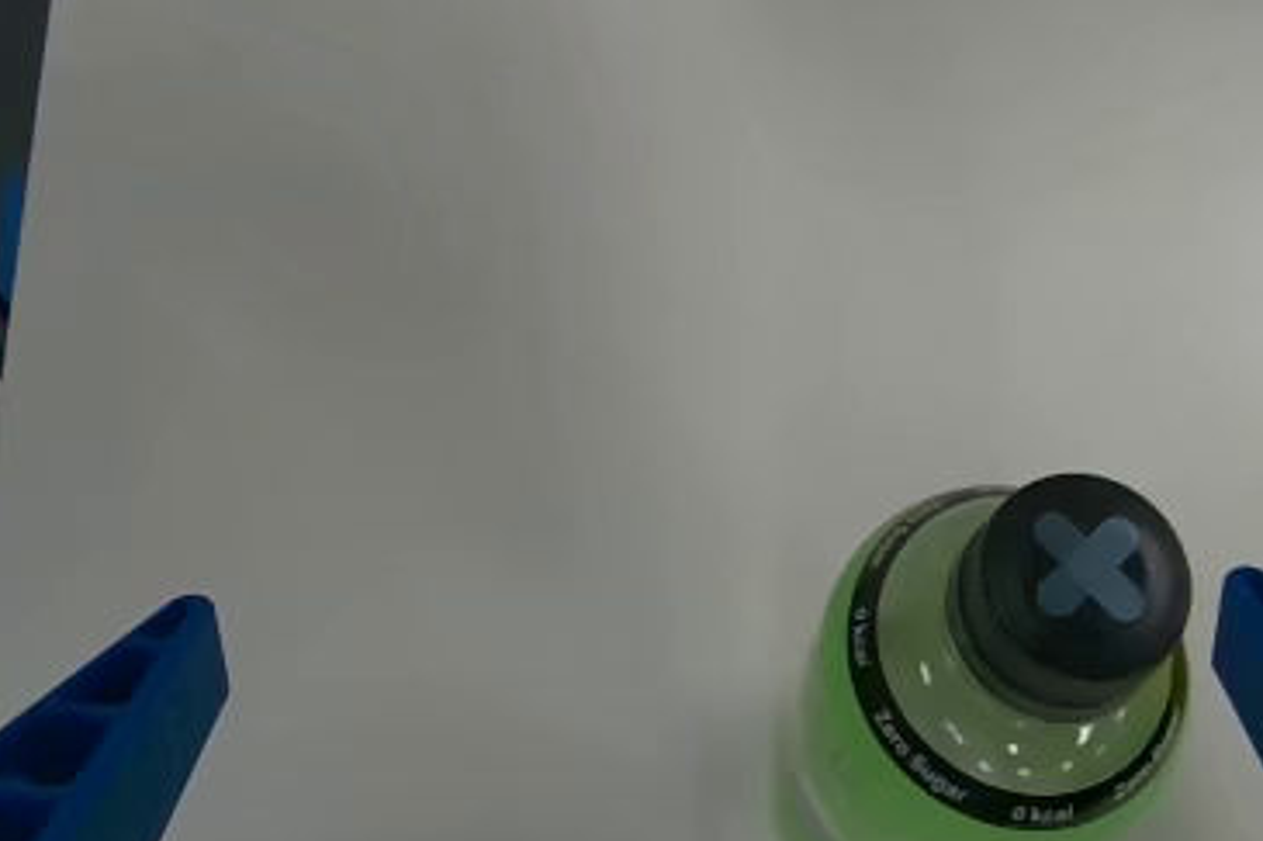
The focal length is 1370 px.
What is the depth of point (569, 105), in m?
0.47
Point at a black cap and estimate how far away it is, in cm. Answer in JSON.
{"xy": [1070, 590], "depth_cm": 18.4}
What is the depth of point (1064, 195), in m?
0.46
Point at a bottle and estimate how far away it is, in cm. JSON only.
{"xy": [967, 690], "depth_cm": 20.5}
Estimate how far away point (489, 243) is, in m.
0.44
